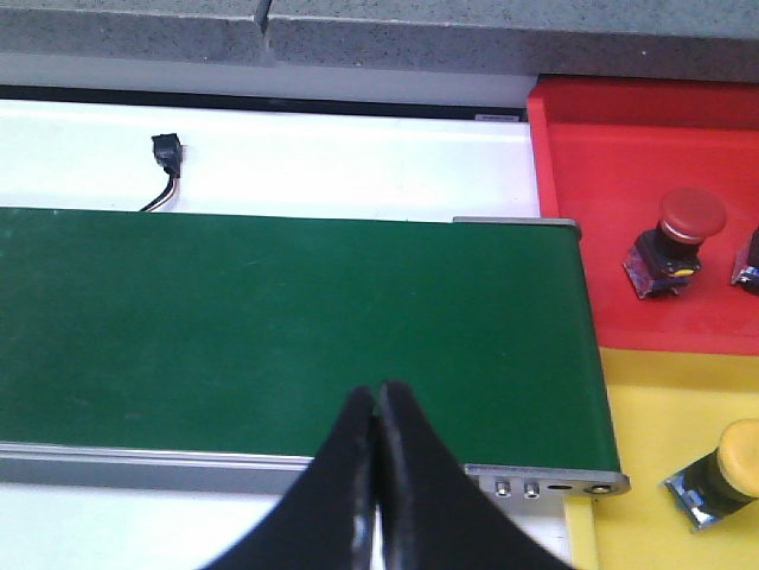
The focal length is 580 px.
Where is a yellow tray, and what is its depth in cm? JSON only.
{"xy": [673, 400], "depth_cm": 36.4}
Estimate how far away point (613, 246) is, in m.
0.43
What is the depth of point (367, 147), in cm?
49.8
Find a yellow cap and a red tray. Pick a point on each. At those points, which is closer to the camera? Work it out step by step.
Yellow cap: pixel (739, 442), depth ~ 27.6 cm
Red tray: pixel (618, 143), depth ~ 49.1 cm
Compare the depths: 27.6 < 49.1
Closer: yellow cap
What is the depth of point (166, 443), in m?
0.28
